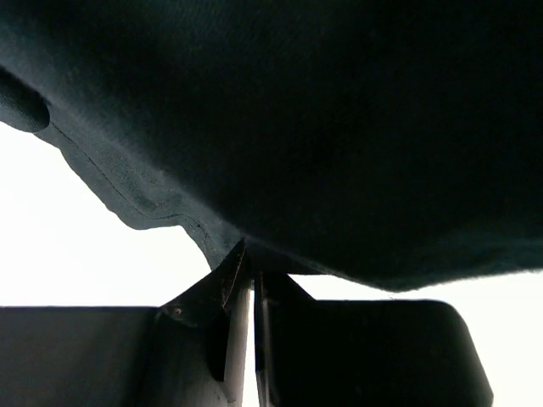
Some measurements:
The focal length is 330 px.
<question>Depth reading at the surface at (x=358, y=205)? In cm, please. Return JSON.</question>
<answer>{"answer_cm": 11.3}</answer>
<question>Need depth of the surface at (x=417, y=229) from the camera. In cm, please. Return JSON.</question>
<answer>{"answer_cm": 10.8}</answer>
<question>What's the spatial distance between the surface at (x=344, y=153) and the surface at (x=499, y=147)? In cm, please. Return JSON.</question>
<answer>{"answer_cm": 4.1}</answer>
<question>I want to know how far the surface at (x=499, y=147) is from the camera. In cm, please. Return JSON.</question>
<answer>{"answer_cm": 8.6}</answer>
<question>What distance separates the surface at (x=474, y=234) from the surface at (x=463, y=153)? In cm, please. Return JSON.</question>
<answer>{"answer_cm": 2.8}</answer>
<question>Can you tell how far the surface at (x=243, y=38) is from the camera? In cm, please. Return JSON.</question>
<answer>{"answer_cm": 8.7}</answer>
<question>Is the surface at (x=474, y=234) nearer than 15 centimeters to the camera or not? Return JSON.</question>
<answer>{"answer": true}</answer>
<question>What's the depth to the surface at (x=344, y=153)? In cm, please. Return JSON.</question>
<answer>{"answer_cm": 10.4}</answer>
